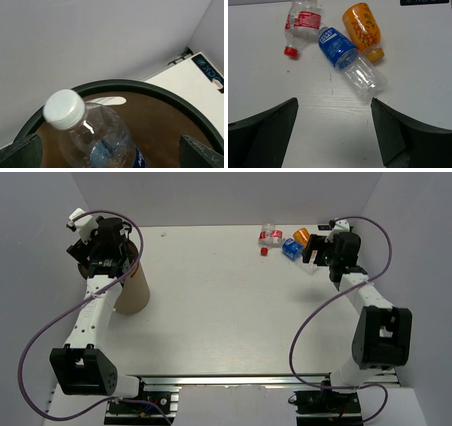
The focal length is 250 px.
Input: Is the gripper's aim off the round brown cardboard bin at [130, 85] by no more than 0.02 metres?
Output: No.
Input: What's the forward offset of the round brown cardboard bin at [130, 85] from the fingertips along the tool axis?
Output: 0.085 metres.
